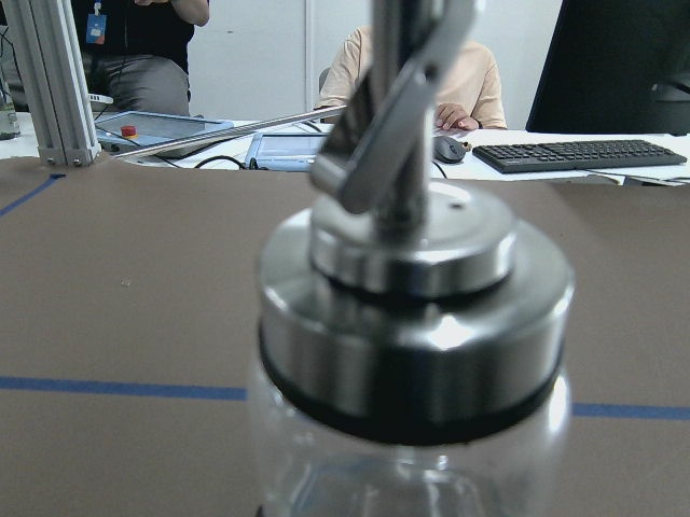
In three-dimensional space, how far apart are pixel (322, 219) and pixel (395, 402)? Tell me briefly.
Roughly 0.079m in a straight line.
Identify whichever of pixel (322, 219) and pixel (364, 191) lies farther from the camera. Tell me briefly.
That would be pixel (322, 219).
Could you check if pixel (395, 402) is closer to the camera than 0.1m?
No
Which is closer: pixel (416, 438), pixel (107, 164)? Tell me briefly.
Pixel (416, 438) is closer.
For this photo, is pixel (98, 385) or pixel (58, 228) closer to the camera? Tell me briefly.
The nearer one is pixel (98, 385).
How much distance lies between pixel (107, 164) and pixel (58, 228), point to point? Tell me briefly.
About 0.188m, straight-line.
